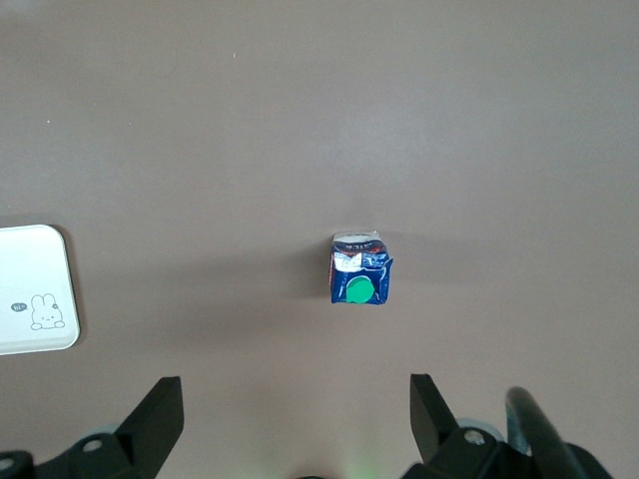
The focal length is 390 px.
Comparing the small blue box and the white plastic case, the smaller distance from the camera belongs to the small blue box.
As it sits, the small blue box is 20.2 centimetres tall.
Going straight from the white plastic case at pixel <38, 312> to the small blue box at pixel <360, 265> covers 58.9 centimetres.
